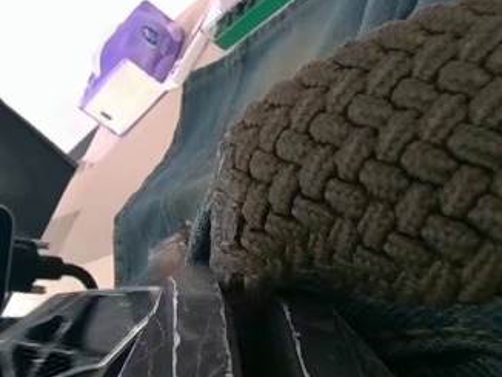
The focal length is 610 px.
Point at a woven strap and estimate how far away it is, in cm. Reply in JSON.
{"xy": [490, 148], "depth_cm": 6.5}
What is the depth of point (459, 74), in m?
0.070
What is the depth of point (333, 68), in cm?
8.1
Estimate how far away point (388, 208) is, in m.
0.070
